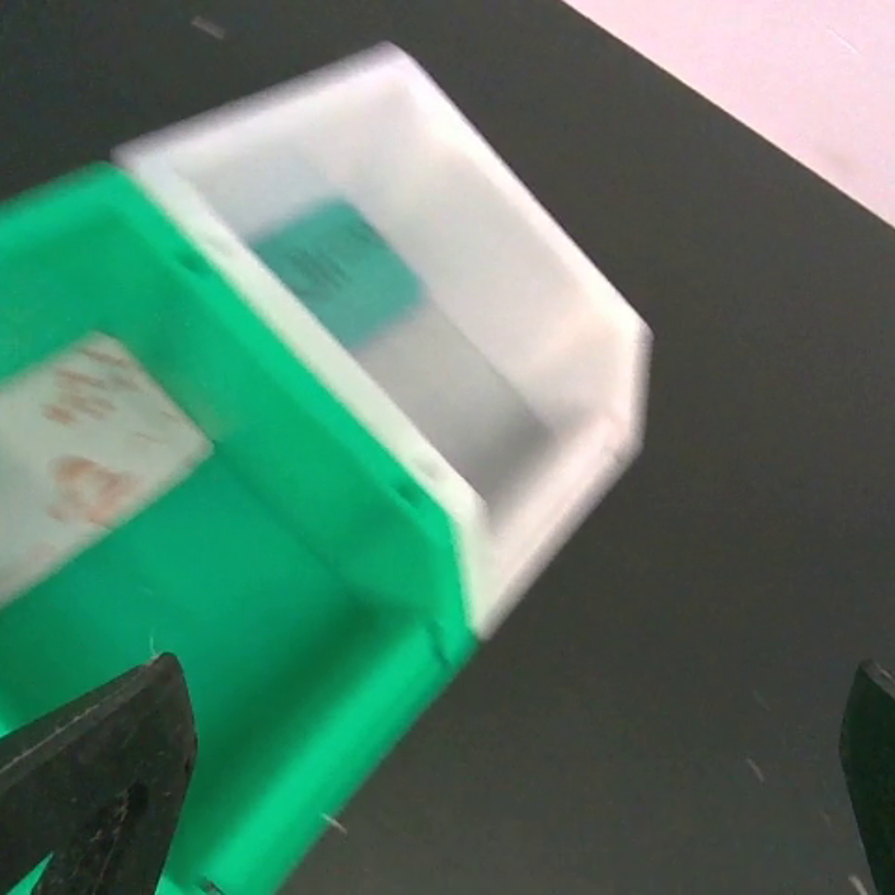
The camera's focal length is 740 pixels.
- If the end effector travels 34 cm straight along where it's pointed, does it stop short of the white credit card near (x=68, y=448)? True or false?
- False
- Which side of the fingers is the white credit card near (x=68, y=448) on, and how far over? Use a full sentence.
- For the fingers to line up with the white credit card near (x=68, y=448), the hand should shift 149 mm to the left.
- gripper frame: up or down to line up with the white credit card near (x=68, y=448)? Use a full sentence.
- In the gripper frame, the vertical direction toward the white credit card near (x=68, y=448) is down.
